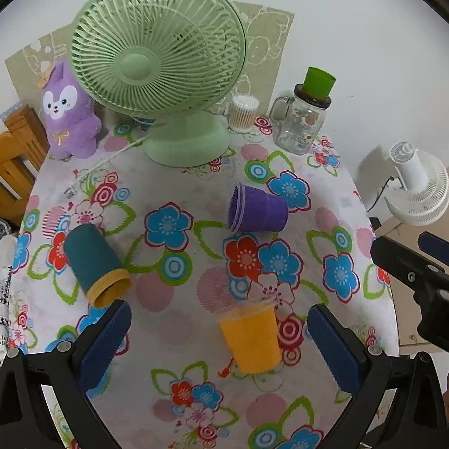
Could you estimate how far the green desk fan @ [161, 72] is from the camera, in meters? Digits only.
Answer:
0.161
0.1 meters of clearance, enough for the purple cup @ [253, 211]? Answer yes or no.
Answer:
yes
What's the real length of the purple cup @ [253, 211], longest dimension, in meters? Digits only.
Answer:
0.087
